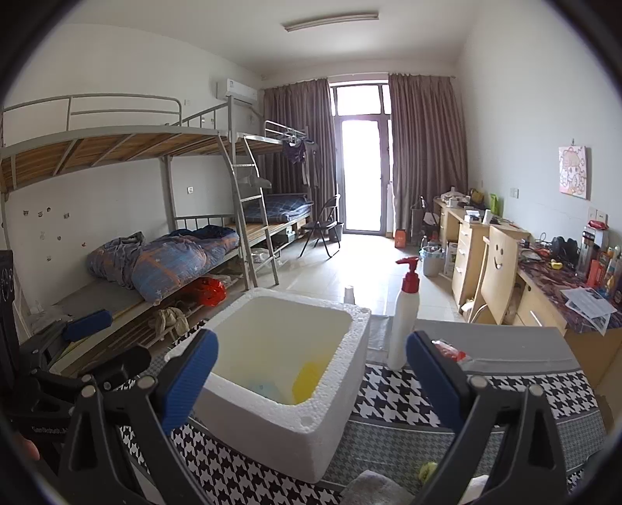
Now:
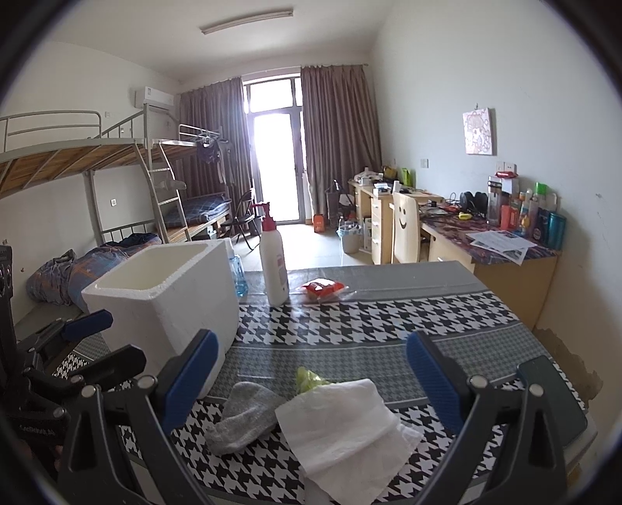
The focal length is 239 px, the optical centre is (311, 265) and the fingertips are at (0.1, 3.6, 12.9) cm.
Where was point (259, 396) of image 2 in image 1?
[385, 491]
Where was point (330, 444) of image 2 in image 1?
out of view
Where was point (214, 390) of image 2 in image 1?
[328, 474]
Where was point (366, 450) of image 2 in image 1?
out of view
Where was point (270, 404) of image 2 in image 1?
[397, 500]
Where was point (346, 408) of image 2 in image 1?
out of view
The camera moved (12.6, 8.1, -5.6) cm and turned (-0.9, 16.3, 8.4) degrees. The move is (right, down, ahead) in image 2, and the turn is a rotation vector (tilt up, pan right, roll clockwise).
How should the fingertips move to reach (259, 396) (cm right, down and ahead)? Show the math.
Match in image 1: (385, 491)
Lens distortion: too large to triangulate
Estimated depth ≈ 24.0 cm
Right of the camera ≈ -6.0 cm
Down from the camera ≈ 15.0 cm
From the fingertips = (right, down, depth) - fingertips = (-6.0, 15.0, 24.0) - (0.1, 3.6, 12.9) = (-6.1, 11.4, 11.1) cm
Between the fingers? no
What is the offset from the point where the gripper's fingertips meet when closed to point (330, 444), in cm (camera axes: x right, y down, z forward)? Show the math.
Match in image 1: out of view, so can't triangulate
Estimated depth ≈ 17.8 cm
Right of the camera ≈ 1.8 cm
Down from the camera ≈ 16.8 cm
From the fingertips = (right, down, depth) - fingertips = (1.8, 16.8, 17.8) - (0.1, 3.6, 12.9) = (1.7, 13.2, 4.9) cm
Between the fingers? no
